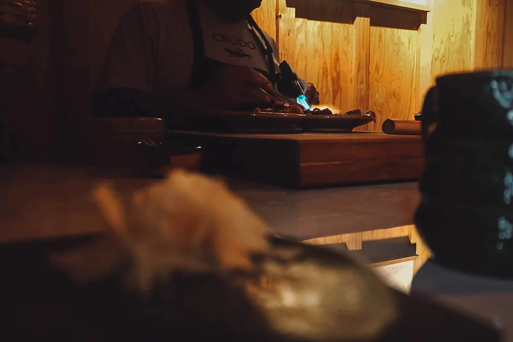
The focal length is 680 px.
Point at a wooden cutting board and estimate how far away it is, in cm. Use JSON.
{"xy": [311, 158], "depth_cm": 112.4}
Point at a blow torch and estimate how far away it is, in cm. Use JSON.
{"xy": [292, 85], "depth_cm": 189.5}
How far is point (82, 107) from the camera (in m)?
2.004
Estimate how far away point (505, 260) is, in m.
0.802
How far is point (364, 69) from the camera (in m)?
2.742
